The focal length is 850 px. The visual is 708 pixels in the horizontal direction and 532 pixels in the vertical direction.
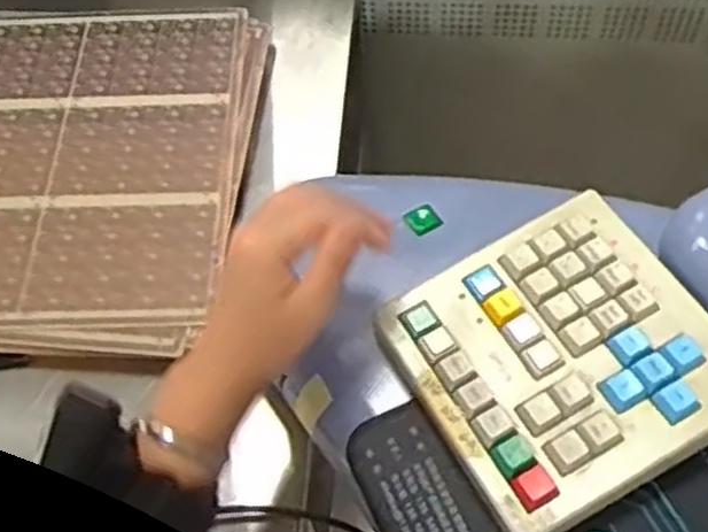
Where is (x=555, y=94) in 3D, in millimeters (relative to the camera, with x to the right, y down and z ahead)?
(247, -209, 1037)

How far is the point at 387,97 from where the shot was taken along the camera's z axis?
105.4 centimetres

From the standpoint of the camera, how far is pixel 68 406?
426 millimetres

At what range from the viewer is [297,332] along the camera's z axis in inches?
17.76

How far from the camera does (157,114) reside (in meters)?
0.740

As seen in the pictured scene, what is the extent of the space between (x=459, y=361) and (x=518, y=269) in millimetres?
68

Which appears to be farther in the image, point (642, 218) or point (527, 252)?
point (642, 218)

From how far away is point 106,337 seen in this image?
24.74 inches

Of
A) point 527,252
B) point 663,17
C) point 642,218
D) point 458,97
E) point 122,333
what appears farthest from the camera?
point 458,97

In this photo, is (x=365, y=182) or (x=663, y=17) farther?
(x=663, y=17)

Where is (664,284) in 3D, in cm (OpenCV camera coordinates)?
(17.8, 1.0, 48.5)

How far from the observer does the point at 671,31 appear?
94.9 centimetres

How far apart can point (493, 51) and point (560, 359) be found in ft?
1.993

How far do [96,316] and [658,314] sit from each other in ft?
1.293

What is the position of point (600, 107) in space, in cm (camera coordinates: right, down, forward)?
(30.4, -19.5, 104.6)

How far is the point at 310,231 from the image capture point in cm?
44.2

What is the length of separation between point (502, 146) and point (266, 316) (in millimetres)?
723

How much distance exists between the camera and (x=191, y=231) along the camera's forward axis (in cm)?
67.1

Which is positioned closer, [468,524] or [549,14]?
[468,524]

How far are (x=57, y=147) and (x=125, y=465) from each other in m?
0.379

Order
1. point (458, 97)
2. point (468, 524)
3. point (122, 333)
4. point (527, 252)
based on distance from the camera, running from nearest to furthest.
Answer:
point (468, 524), point (527, 252), point (122, 333), point (458, 97)

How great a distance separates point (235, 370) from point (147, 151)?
1.080 feet

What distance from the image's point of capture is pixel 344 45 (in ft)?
2.703
